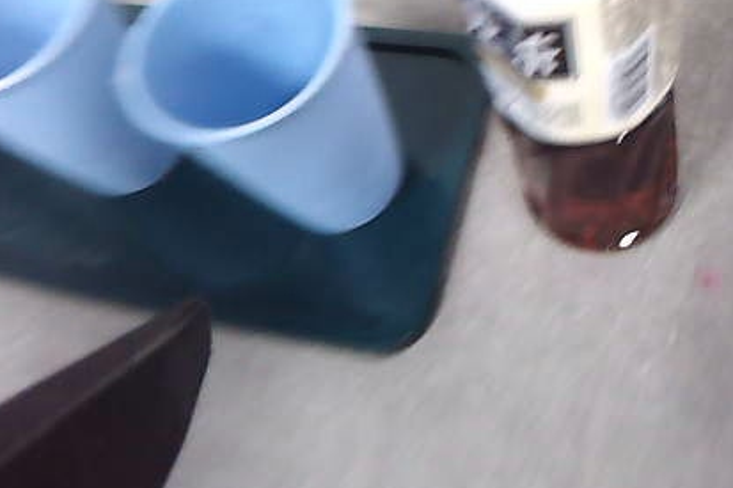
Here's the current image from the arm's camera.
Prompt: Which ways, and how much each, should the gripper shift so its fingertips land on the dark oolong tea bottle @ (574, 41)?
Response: Right: 2.3 centimeters, then up: 1.9 centimeters, then forward: 9.6 centimeters.

